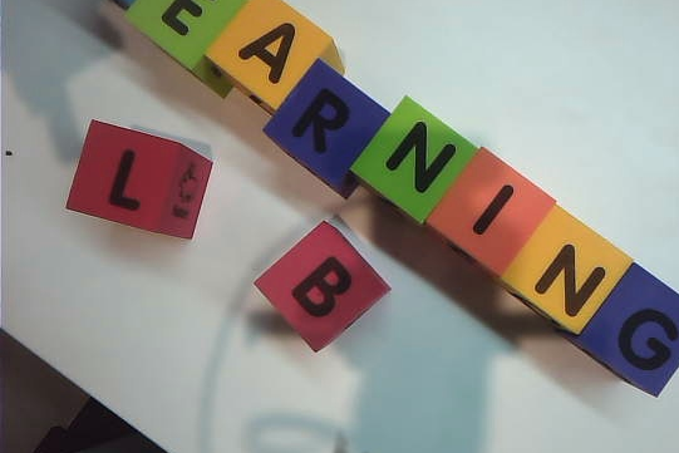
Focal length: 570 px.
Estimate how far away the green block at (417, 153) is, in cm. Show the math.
Actual span ~ 5.0 cm
Opposite edges: (385, 198), (441, 122)
Span in pixels = sqrt((441 - 385)**2 + (198 - 122)**2) = 94 px
Depth = focal length * actual span / span in pixels = 570 * 5.0 / 94 = 30.3 cm
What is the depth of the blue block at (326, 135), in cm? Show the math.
Actual span ~ 5.1 cm
Opposite edges: (304, 164), (362, 90)
Span in pixels = sqrt((362 - 304)**2 + (164 - 90)**2) = 94 px
Depth = focal length * actual span / span in pixels = 570 * 5.1 / 94 = 30.9 cm
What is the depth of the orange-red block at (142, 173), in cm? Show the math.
Actual span ~ 4.9 cm
Opposite edges: (128, 225), (152, 136)
Span in pixels = sqrt((152 - 128)**2 + (225 - 136)**2) = 92 px
Depth = focal length * actual span / span in pixels = 570 * 4.9 / 92 = 30.4 cm
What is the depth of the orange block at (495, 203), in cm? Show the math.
Actual span ~ 5.0 cm
Opposite edges: (462, 249), (518, 173)
Span in pixels = sqrt((518 - 462)**2 + (249 - 173)**2) = 94 px
Depth = focal length * actual span / span in pixels = 570 * 5.0 / 94 = 30.3 cm
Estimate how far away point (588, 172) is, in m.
0.353
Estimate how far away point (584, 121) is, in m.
0.355
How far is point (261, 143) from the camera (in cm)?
35.8
